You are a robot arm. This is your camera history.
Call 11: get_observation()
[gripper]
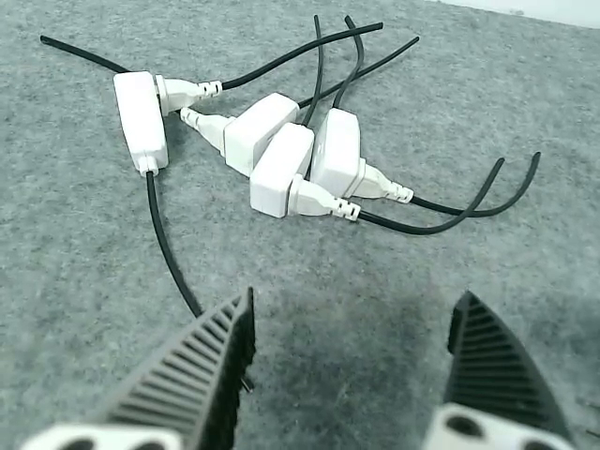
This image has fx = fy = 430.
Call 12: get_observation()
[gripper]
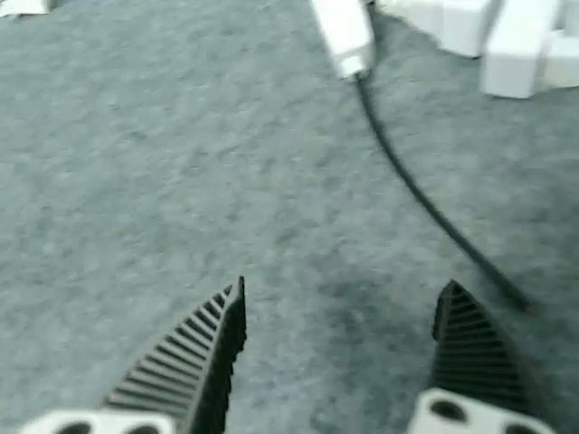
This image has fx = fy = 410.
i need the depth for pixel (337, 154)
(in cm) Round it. 18 cm.
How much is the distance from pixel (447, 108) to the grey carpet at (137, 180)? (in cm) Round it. 15 cm.
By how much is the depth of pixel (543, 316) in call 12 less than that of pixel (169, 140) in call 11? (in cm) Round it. 8 cm.
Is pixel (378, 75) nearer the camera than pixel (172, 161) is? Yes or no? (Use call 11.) No.
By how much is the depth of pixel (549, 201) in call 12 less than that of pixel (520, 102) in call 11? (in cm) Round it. 12 cm.
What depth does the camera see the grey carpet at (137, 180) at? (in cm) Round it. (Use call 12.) 21 cm.
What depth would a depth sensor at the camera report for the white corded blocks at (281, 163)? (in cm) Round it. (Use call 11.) 19 cm.
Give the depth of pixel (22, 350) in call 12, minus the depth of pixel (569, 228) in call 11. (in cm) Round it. -4 cm.
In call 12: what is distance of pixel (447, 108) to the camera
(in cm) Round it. 17 cm.
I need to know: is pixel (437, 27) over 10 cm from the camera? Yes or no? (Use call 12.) Yes.
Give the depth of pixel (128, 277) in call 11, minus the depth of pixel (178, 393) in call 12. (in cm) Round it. 10 cm.
